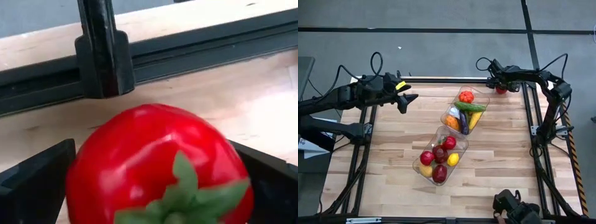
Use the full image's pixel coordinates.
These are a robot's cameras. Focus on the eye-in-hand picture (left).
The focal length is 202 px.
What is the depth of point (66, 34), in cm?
11.4
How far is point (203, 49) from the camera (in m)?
0.11
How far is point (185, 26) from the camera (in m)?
0.12
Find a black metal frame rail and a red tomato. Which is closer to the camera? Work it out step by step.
Black metal frame rail: at (176, 57), depth ~ 10.7 cm
Red tomato: at (157, 168), depth ~ 6.7 cm
Depths: 6.7 < 10.7
Answer: red tomato
